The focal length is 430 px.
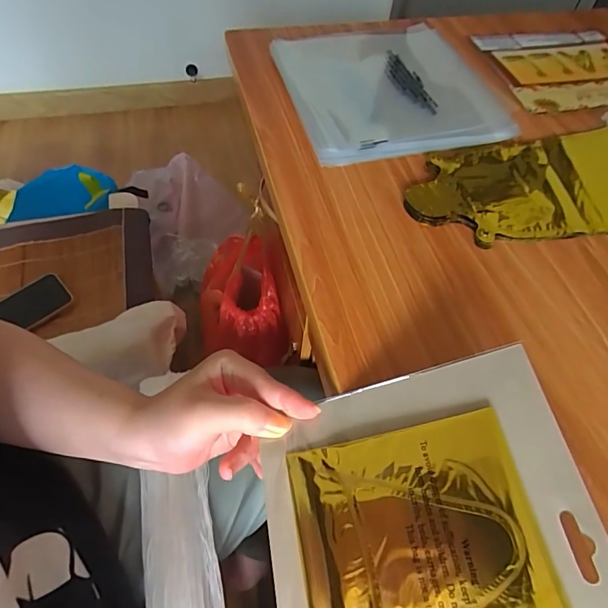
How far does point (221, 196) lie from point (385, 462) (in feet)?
3.445

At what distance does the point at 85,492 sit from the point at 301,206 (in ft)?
1.065

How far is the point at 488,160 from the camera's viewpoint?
397 millimetres

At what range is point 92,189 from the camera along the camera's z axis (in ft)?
3.413

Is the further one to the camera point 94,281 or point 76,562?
point 94,281

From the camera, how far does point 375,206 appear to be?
1.218 feet

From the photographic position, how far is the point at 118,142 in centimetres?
163.2

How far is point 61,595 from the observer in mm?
311

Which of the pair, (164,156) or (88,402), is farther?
(164,156)

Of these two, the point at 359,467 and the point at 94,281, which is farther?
the point at 94,281

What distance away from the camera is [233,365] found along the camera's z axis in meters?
0.295

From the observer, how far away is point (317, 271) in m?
0.325

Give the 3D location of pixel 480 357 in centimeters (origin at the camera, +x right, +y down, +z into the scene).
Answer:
(9.9, 3.0, 24.2)

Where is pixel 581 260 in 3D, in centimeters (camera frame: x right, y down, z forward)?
(22.3, -3.5, 34.9)

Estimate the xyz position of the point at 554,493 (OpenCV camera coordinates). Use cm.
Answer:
(11.9, 9.0, 20.6)

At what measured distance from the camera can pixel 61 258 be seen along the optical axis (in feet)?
2.356

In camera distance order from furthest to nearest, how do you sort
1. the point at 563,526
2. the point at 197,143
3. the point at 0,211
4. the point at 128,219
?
the point at 197,143
the point at 0,211
the point at 128,219
the point at 563,526

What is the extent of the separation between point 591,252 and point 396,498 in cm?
26.7

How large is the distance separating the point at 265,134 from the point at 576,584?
1.302 ft

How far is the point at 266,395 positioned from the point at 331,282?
0.096m

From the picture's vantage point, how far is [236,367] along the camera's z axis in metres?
0.294

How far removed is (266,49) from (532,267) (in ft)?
1.240

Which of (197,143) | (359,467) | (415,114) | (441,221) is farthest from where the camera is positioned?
(197,143)
